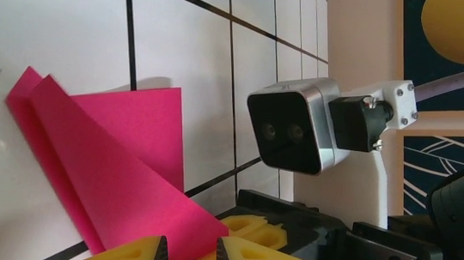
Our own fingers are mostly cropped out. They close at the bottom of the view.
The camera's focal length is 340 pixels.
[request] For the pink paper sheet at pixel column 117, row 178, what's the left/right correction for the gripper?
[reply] 2.4 centimetres left.
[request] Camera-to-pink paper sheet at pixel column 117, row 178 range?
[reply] 11.0 centimetres.
